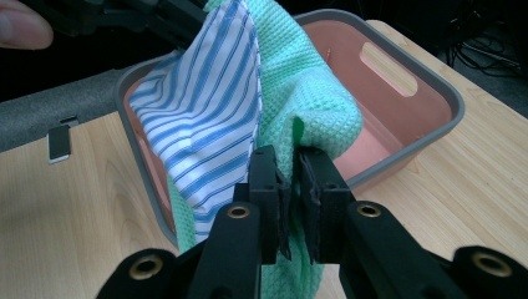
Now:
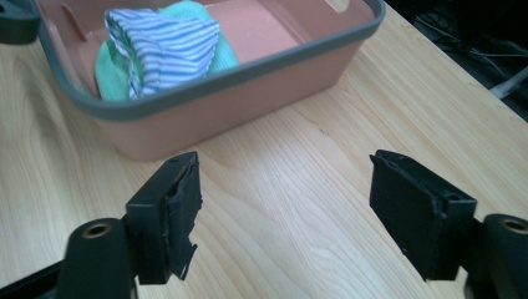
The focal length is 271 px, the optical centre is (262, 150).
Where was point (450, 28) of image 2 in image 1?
[504, 51]
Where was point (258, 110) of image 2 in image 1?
hidden
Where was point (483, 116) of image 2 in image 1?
out of view
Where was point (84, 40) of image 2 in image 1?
hidden
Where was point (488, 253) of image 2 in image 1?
on the gripper
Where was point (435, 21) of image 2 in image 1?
[485, 46]
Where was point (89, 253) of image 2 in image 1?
on the gripper
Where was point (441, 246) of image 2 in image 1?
on the gripper
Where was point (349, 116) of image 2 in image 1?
[425, 203]
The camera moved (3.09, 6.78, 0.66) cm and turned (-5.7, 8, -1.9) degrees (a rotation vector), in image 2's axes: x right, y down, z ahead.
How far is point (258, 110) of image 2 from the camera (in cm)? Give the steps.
In image 1: hidden, so can't triangulate
Depth ~ 25.3 cm
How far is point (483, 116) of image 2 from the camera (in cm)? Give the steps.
In image 1: out of view, so can't triangulate
Depth ~ 32.4 cm
